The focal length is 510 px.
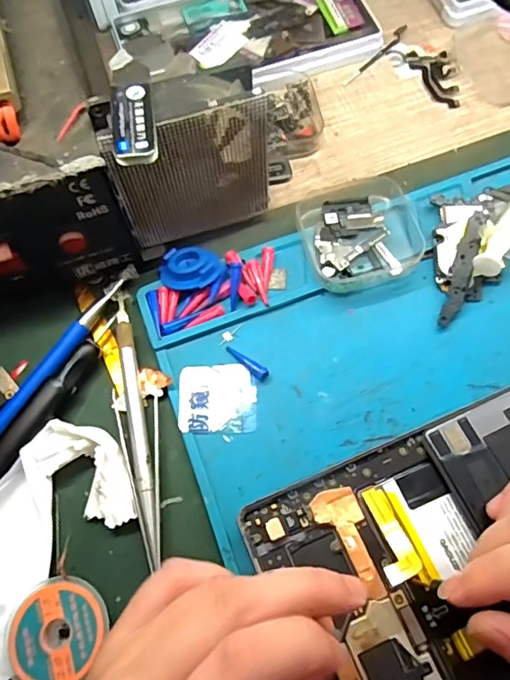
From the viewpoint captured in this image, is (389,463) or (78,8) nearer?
(389,463)

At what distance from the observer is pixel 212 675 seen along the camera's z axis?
143 millimetres

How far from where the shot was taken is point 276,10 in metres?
0.384

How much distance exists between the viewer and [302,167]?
0.331 m

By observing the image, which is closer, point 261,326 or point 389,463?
point 389,463

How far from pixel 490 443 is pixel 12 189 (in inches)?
9.65

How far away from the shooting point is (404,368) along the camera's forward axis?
0.891 ft

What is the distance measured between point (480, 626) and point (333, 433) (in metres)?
0.105

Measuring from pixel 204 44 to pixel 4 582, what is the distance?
361 mm

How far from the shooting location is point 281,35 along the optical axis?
37.1cm

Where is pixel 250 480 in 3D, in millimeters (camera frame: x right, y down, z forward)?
(-2, 70, 251)

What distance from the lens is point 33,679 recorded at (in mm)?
212

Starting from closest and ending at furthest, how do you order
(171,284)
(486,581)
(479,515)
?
(486,581)
(479,515)
(171,284)

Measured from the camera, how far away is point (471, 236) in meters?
0.286

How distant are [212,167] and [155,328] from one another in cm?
9.0

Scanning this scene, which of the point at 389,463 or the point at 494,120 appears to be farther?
the point at 494,120

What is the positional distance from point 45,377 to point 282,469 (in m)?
0.133

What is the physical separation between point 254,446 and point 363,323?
0.091 metres

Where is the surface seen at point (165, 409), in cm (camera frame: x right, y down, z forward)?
(-4.7, 3.6, 26.7)

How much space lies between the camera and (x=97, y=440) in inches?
9.85

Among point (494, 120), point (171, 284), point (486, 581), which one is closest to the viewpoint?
point (486, 581)

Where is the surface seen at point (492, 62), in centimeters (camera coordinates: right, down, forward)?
(16.3, -19.0, 35.4)

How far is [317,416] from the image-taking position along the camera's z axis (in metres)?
0.262
